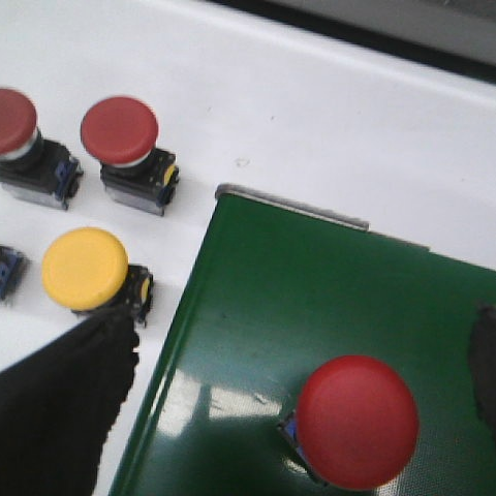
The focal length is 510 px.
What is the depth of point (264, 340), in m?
0.232
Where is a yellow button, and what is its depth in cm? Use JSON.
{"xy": [85, 262], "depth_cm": 23.1}
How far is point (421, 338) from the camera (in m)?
0.238
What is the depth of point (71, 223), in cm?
31.1
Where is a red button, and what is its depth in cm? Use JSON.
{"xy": [357, 412], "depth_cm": 15.5}
